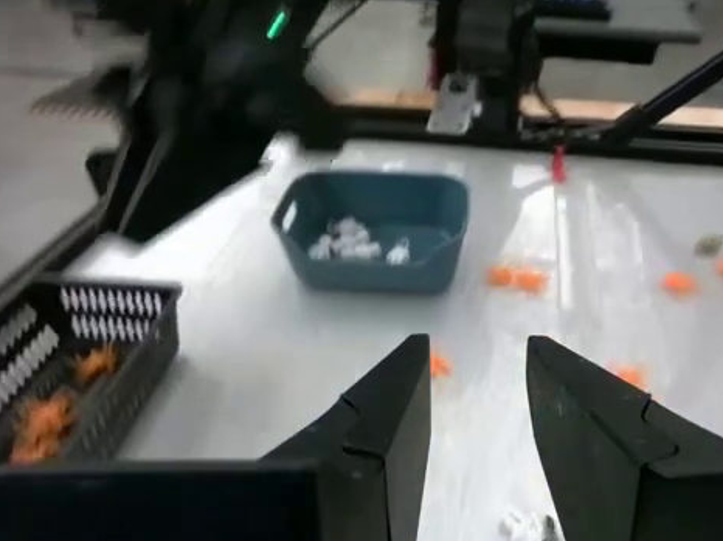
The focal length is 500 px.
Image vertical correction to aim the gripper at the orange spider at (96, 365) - Down.
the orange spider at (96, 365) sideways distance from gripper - Left 9.6 in.
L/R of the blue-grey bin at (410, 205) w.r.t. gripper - Left.
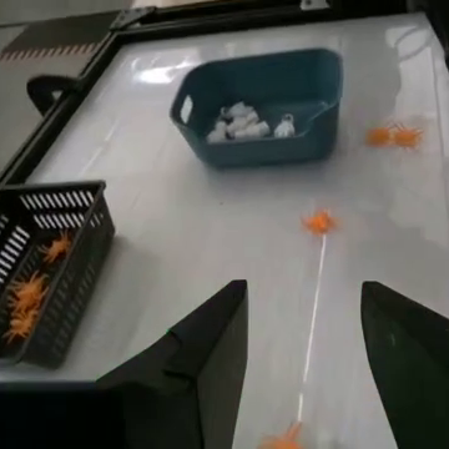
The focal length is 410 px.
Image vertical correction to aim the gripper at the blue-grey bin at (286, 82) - Up.
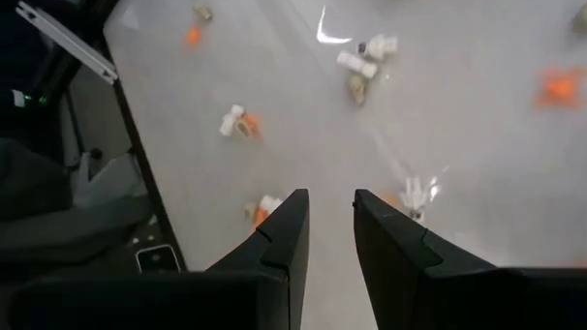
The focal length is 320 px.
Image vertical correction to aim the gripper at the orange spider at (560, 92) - Up.
